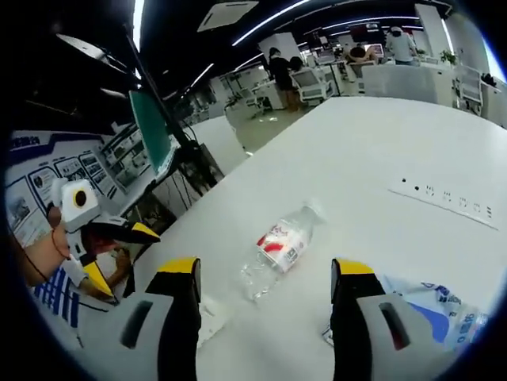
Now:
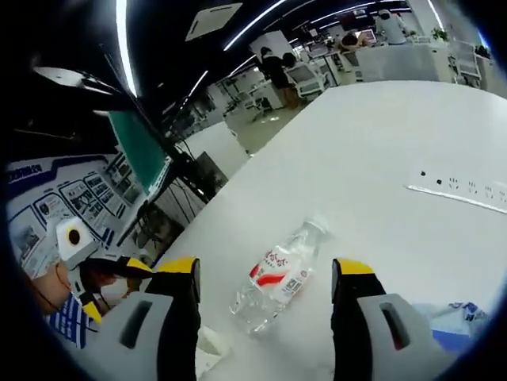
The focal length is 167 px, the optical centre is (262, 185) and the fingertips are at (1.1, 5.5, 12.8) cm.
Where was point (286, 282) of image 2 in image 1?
[287, 251]
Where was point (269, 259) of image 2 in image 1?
[274, 232]
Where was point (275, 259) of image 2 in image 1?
[279, 231]
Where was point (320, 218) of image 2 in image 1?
[315, 205]
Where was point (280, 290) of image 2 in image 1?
[282, 257]
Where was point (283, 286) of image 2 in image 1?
[285, 253]
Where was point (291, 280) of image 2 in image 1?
[292, 249]
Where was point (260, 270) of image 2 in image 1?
[267, 239]
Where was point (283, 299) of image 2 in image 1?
[283, 266]
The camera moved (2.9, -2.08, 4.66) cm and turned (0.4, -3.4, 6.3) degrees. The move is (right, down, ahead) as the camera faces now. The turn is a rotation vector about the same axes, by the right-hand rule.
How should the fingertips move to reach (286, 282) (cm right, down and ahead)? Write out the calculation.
Match in image 1: (287, 251)
Lens distortion: too large to triangulate
Estimated depth: about 15.3 cm
Right of the camera: about 2.5 cm
Down from the camera: about 10.3 cm
From the fingertips = (right, down, depth) - fingertips = (2.5, 10.3, 15.3) - (1.1, 5.5, 12.8) = (1.4, 4.8, 2.5) cm
Between the fingers? no
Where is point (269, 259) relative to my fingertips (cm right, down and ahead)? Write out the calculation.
Match in image 1: (274, 232)
Lens distortion: too large to triangulate
Estimated depth: about 17.4 cm
Right of the camera: about 0.8 cm
Down from the camera: about 8.4 cm
From the fingertips = (right, down, depth) - fingertips = (0.8, 8.4, 17.4) - (1.1, 5.5, 12.8) = (-0.3, 2.9, 4.6) cm
Between the fingers? no
